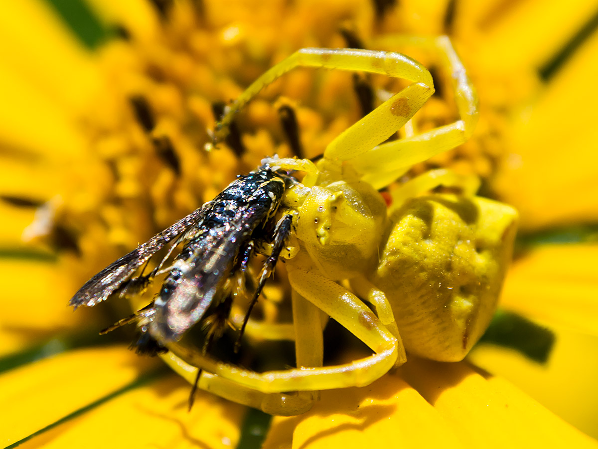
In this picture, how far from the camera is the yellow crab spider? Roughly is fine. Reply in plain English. 4 centimeters or so.
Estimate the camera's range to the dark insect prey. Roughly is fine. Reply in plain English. Around 3 centimeters.
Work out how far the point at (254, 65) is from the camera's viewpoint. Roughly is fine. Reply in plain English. 5 centimeters, roughly.
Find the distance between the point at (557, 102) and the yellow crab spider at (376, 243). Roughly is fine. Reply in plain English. I'd say 2 centimeters.
